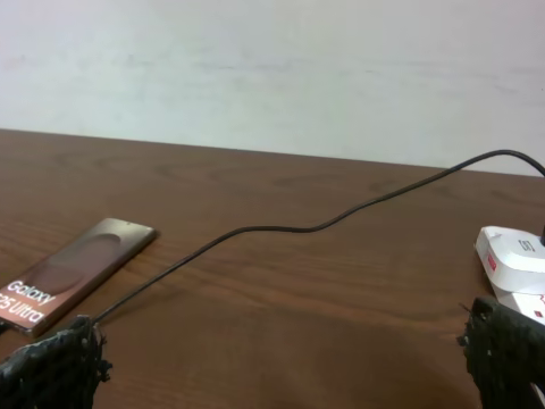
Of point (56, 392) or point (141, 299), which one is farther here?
point (141, 299)

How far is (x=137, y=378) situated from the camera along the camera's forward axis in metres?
0.270

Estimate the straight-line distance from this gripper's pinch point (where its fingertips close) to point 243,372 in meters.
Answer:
0.203

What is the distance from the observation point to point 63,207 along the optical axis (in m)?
0.481

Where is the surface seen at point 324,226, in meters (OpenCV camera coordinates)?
(0.061, 0.026, 0.440)

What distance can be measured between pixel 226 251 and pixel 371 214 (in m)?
0.192

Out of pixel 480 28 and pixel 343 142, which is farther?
pixel 343 142

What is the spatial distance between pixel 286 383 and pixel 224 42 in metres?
0.479

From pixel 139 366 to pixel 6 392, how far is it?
0.240 meters

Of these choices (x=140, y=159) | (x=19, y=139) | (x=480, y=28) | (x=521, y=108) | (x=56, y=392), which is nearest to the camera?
(x=56, y=392)

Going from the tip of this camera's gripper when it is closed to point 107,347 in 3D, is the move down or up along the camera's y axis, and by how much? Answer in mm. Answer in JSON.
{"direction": "down", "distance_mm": 80}

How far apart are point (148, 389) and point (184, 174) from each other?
0.354 m

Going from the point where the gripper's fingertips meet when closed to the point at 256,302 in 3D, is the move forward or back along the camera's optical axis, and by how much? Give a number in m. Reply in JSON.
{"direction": "forward", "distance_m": 0.242}

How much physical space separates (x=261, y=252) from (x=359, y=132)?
280 millimetres

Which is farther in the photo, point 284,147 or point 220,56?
point 284,147

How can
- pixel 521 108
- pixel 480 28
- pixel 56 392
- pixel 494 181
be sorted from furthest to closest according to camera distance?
pixel 494 181 > pixel 521 108 > pixel 480 28 > pixel 56 392

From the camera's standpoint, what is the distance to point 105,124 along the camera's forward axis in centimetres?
68.2

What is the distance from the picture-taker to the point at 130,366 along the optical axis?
279 millimetres

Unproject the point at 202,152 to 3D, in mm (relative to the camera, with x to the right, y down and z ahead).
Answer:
(-120, -89, 635)

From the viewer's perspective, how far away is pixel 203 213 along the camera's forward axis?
0.470m

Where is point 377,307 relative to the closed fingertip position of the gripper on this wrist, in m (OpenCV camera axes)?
(0.095, 0.058, 0.237)

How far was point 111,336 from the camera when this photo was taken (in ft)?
0.990

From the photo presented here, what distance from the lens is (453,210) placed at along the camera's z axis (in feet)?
1.554

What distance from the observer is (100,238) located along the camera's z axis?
40.5cm

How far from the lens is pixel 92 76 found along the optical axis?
0.638 metres

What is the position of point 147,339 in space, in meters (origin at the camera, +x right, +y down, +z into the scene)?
(-0.103, 0.110, 0.301)

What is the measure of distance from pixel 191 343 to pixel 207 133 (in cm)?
41.8
